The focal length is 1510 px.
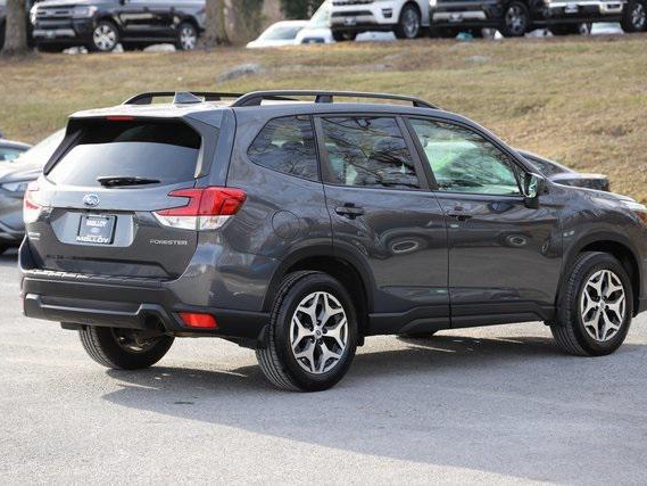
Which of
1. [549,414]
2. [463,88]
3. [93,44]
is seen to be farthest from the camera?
[93,44]

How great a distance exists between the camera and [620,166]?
20.9 m

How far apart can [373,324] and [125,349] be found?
5.40ft

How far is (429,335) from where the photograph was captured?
11.2m

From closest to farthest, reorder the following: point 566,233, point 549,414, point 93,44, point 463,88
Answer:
point 549,414 → point 566,233 → point 463,88 → point 93,44

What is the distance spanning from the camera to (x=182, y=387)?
9.06m

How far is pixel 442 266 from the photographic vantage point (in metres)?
9.41

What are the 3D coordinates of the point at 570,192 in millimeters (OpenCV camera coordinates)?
(1656, -336, 10141)

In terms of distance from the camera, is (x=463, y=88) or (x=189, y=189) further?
(x=463, y=88)

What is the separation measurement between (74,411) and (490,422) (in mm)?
2249

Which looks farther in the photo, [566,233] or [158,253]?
[566,233]

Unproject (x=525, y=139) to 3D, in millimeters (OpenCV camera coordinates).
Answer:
(3124, -1597, 23331)

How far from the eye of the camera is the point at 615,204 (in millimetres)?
10380

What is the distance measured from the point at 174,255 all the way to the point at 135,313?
39 cm

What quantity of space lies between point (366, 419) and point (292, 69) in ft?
80.2

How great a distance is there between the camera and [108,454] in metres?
7.17

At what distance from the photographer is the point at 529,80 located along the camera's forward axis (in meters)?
27.3

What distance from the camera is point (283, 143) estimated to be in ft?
29.0

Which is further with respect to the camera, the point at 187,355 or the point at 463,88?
the point at 463,88

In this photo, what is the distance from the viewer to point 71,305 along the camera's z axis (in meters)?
8.70

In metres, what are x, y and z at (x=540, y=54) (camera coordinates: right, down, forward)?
(4.29, -3.73, 29.84)

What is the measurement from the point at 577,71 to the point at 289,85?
19.5 feet

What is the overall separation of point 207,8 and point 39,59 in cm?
462
